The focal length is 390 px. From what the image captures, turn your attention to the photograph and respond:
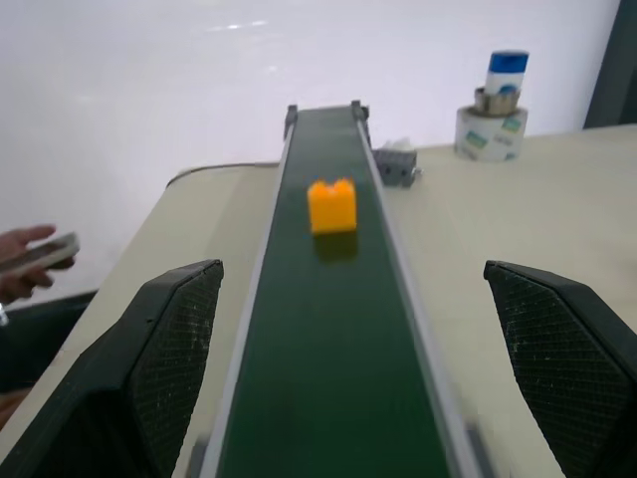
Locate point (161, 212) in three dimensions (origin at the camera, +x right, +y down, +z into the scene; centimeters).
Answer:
(-20.8, -3.8, 51.4)

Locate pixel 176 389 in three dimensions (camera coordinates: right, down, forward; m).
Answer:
(-0.026, 0.027, 0.072)

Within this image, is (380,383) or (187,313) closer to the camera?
(187,313)

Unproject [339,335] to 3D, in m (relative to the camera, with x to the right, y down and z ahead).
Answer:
(0.009, 0.044, 0.183)

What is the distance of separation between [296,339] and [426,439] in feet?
0.233

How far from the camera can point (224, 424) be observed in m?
0.147

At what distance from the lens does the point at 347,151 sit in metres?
0.424

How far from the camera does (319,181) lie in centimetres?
35.0

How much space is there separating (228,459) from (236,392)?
0.093ft

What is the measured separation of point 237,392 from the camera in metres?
0.159

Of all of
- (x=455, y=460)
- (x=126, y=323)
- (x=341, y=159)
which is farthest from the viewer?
(x=341, y=159)

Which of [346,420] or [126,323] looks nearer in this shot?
[126,323]

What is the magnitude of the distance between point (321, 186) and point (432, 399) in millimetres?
156

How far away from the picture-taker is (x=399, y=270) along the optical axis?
22.5 centimetres

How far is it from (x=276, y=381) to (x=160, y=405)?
10.2 cm

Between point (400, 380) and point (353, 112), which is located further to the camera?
point (353, 112)

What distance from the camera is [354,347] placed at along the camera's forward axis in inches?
6.93

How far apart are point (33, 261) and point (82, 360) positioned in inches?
25.52

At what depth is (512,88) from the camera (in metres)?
0.540

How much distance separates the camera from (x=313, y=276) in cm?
22.5

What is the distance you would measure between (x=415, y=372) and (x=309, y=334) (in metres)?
0.051

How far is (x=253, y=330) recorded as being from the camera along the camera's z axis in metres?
0.190

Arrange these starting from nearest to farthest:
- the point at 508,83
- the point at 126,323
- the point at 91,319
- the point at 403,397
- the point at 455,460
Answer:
the point at 126,323 → the point at 455,460 → the point at 403,397 → the point at 91,319 → the point at 508,83
